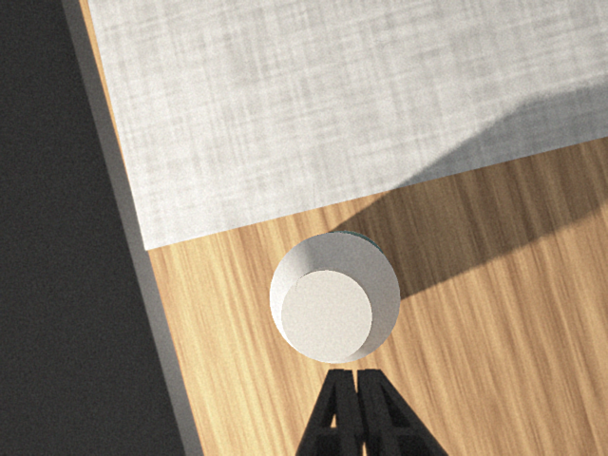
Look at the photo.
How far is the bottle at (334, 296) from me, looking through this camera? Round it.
16 cm.
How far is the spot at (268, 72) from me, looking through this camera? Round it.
30 cm.
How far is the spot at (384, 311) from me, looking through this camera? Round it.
19 cm.
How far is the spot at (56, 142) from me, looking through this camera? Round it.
84 cm.
